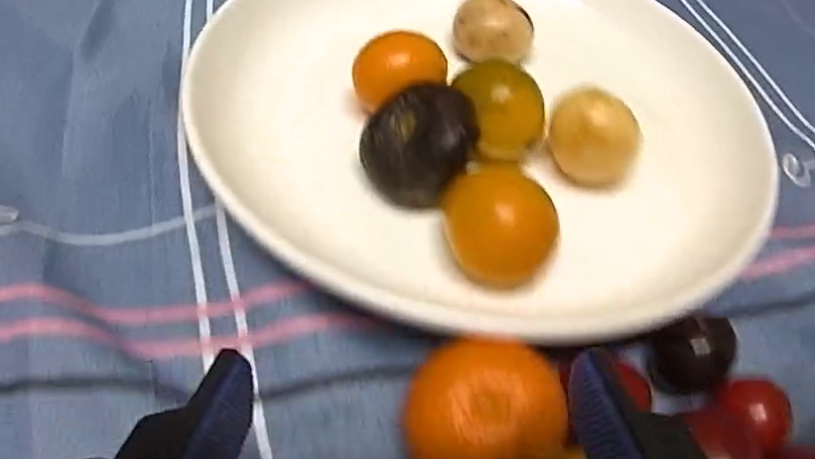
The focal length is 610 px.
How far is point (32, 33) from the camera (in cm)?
29.3
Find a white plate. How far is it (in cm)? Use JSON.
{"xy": [273, 118], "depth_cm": 25.2}
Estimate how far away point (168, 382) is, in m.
0.178
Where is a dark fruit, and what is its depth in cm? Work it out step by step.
Location: (417, 141)
Endpoints: (380, 191), (456, 92)
Span in pixels = sqrt((456 - 380)^2 + (191 - 92)^2) = 125 px
Physical span ≈ 4.4 cm
Depth = focal length * physical span / span in pixels = 610 * 4.4 / 125 = 21.5 cm
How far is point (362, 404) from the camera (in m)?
0.179
